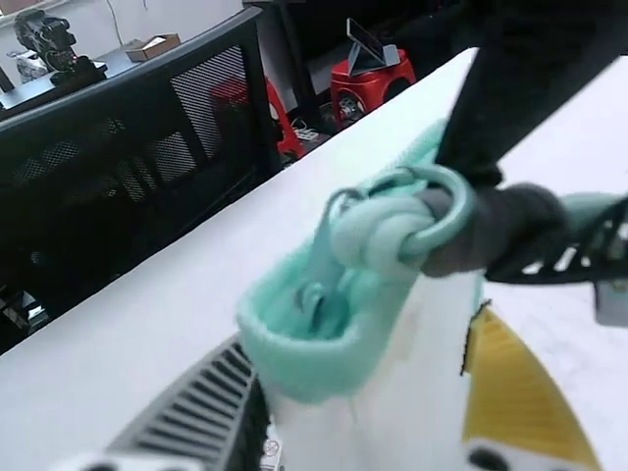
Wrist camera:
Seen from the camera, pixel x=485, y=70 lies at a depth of 8.4 cm.
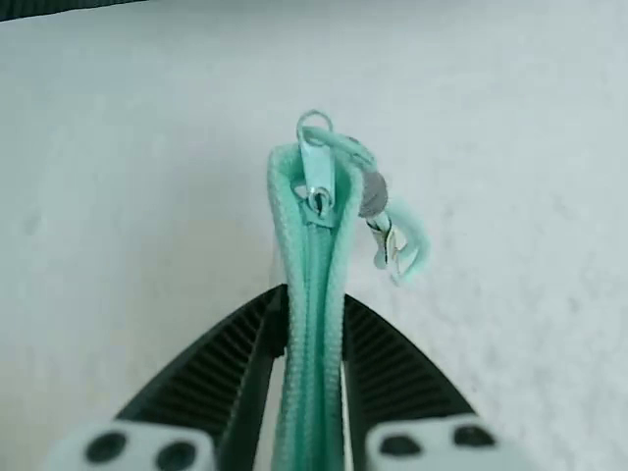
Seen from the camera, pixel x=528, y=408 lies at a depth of 26.2 cm.
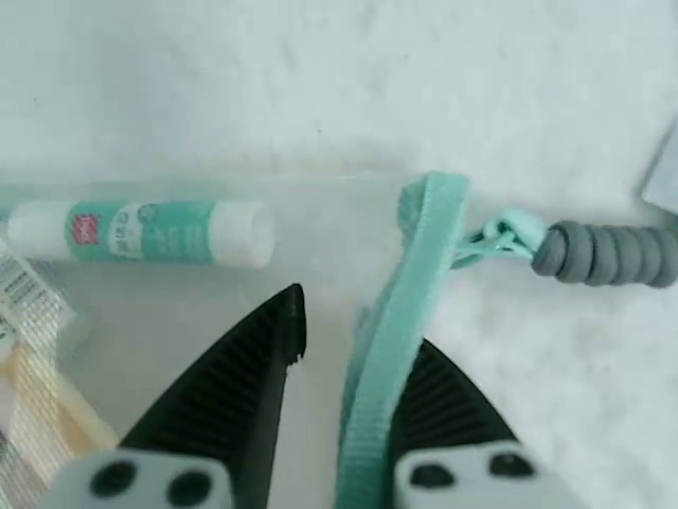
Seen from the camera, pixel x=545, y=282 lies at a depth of 15.2 cm.
